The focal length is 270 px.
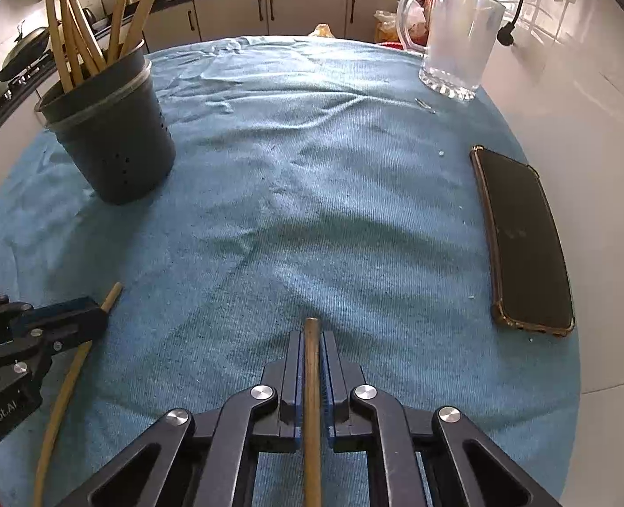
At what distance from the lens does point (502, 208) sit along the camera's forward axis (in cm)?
16.5

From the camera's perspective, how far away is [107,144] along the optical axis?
12.1cm

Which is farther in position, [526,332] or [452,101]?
[452,101]

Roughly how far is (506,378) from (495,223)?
0.340 feet

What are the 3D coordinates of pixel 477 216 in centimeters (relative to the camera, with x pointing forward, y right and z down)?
(16.9, 11.9, -2.8)

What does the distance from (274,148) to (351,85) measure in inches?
5.20

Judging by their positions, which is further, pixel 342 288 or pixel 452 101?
pixel 452 101

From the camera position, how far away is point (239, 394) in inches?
2.90

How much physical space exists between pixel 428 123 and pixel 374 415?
0.248m

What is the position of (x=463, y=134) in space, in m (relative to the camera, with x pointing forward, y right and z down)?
(0.218, 0.147, -0.118)

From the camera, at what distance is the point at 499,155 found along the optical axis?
194 millimetres

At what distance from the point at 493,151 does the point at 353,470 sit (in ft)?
0.870

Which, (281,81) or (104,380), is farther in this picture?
(281,81)

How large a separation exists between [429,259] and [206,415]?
0.139m

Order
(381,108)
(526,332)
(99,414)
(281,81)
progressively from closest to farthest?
(99,414)
(526,332)
(381,108)
(281,81)

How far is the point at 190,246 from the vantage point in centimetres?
15.0

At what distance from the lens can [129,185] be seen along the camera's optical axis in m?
0.155

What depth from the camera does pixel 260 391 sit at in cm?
7.5

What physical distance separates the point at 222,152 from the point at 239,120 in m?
0.044

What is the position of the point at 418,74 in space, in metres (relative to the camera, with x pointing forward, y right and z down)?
(0.284, 0.142, -0.239)

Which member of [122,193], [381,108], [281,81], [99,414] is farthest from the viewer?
[281,81]

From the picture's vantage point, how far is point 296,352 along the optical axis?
100mm

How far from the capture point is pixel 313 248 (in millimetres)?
152
